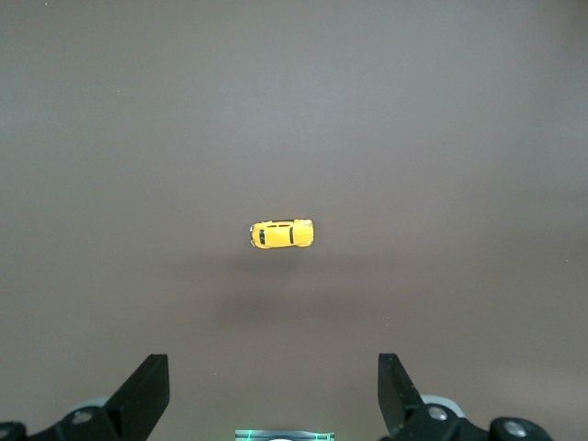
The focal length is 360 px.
For the yellow beetle car near (268, 234), is its width over 3 inches?
Answer:
No.
Give me the depth of the yellow beetle car near (268, 234). Roughly is fine. Answer in a sentence.
Answer:
It's about 24 inches away.
how big is the yellow beetle car near (268, 234) lengthwise
Roughly is fine. Tell me briefly.
Answer:
About 4 inches.
